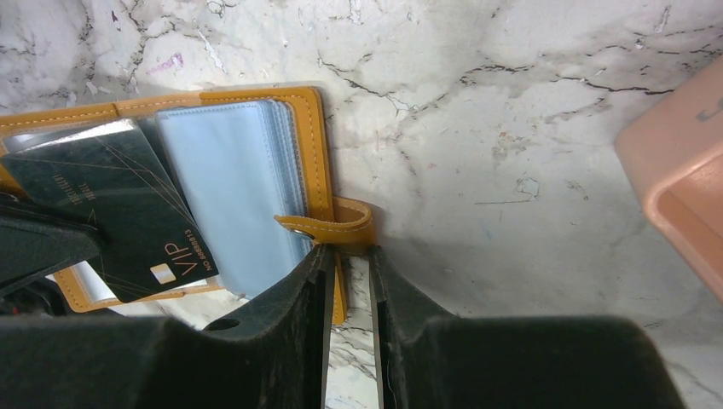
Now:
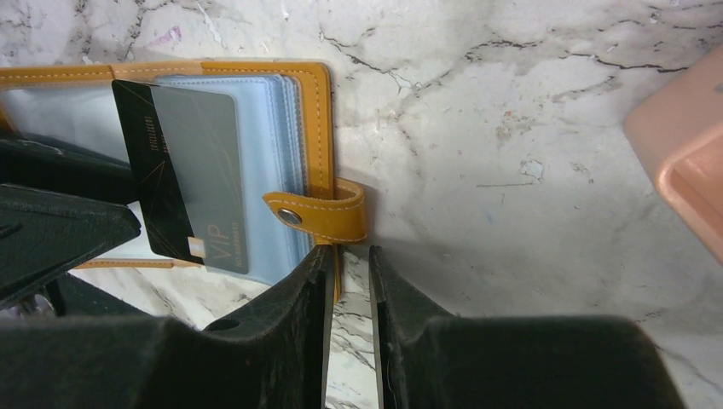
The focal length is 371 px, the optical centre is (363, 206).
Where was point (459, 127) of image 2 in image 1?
[456, 147]
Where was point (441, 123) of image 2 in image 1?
[438, 144]
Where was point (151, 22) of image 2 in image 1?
[153, 49]
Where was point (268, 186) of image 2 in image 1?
[271, 207]
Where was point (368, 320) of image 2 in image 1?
[371, 334]
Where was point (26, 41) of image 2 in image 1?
[30, 68]
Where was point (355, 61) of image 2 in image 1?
[353, 85]
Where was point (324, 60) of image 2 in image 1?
[322, 84]
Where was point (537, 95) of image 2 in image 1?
[530, 116]
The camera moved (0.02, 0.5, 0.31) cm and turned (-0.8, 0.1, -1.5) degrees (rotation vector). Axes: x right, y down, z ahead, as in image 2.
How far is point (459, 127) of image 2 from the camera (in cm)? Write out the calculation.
In image 1: (456, 147)
Lens distortion: small
With the camera's turn undone = (456, 147) rotated by (0.8, -0.1, 1.5) degrees = (457, 144)
Shift in y = 144 − 127 = 17 px
Pixels from centre = 144 − 206 = -62 px
Depth = (focal length × move down − pixels from centre × move ahead) / shift = (371 × 0.5 − (-62) × 0.31) / 17 = (185.5 − (-19.22)) / 17 = 204.72 / 17 = 12.0 cm
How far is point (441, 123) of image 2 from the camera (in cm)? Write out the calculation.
In image 1: (438, 144)
Lens distortion: small
With the camera's turn undone = (438, 144) rotated by (0.8, -0.1, 1.5) degrees = (439, 141)
Shift in y = 141 − 123 = 18 px
Pixels from centre = 141 − 206 = -65 px
Depth = (focal length × move down − pixels from centre × move ahead) / shift = (371 × 0.5 − (-65) × 0.31) / 18 = (185.5 − (-20.15)) / 18 = 205.65 / 18 = 11.4 cm
